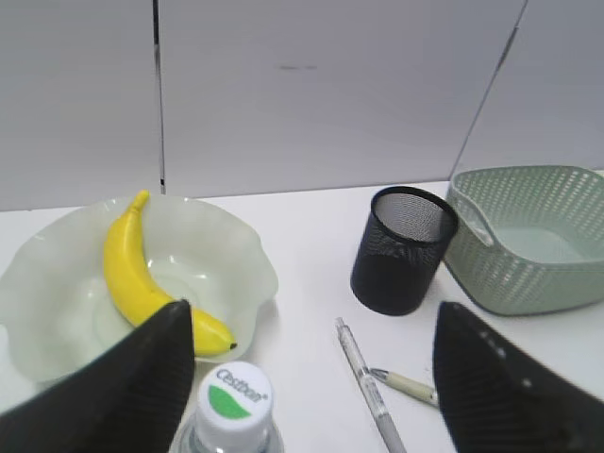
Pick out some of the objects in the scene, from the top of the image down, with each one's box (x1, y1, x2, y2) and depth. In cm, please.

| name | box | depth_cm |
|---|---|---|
| green plastic basket | [445, 166, 604, 315] | 57.0 |
| black mesh pen holder | [351, 187, 459, 315] | 43.3 |
| yellow banana | [104, 191, 236, 355] | 38.9 |
| white bowl | [0, 194, 277, 383] | 39.0 |
| pen | [336, 317, 407, 453] | 35.7 |
| clear plastic bottle | [170, 361, 283, 453] | 18.3 |
| pen | [370, 368, 439, 409] | 37.7 |

